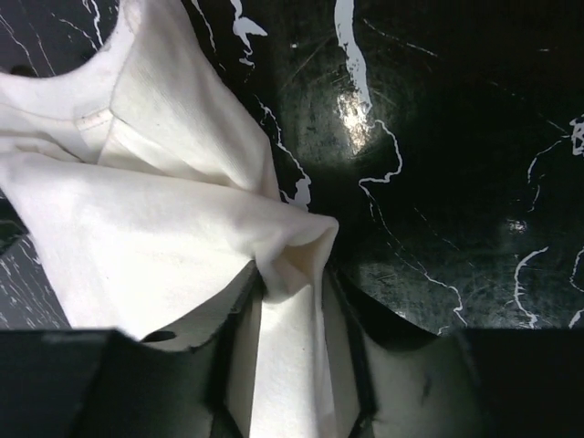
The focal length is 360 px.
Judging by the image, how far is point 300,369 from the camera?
0.151 metres

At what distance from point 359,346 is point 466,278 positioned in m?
0.079

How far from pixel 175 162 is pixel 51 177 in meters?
0.085

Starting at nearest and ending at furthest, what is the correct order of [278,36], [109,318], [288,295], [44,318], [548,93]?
[548,93] → [278,36] → [288,295] → [109,318] → [44,318]

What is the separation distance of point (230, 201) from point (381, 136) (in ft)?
0.196

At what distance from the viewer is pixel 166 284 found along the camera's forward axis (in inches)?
6.90

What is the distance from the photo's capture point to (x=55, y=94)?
0.184 m

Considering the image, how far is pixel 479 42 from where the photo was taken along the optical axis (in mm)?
92

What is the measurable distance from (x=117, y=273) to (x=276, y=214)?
111 mm

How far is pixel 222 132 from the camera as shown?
12.9cm

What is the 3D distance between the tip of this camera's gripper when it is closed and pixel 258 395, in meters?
0.066

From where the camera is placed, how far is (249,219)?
13.2 centimetres

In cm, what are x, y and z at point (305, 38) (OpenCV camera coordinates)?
(0.3, -5.9, 11.4)

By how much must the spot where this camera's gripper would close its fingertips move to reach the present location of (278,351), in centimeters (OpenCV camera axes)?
(-0.5, 3.6, 0.3)

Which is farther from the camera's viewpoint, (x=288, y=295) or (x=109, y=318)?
(x=109, y=318)

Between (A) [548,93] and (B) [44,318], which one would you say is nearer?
(A) [548,93]

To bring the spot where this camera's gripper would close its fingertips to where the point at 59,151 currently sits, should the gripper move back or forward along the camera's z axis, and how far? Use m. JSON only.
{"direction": "forward", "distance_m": 0.052}

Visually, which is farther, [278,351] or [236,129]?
[278,351]

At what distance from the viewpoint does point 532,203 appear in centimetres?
10.5

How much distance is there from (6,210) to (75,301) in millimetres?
82

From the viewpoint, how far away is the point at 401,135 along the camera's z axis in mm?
114

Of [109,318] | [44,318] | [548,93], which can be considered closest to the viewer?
[548,93]

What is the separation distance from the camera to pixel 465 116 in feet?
0.336

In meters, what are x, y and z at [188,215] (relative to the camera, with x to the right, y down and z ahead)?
(-0.043, -0.003, 0.143)

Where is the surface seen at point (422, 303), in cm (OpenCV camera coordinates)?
(5.1, 3.2, 14.3)

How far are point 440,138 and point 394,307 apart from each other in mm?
75

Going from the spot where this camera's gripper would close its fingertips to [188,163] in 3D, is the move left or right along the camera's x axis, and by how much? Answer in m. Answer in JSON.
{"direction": "left", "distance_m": 0.041}
